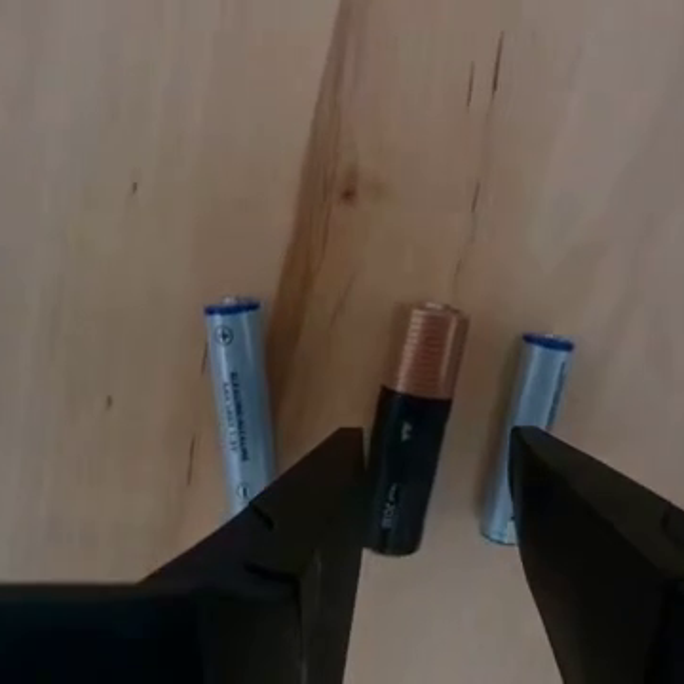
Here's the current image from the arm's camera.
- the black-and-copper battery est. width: 1.4 cm
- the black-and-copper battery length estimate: 4.9 cm
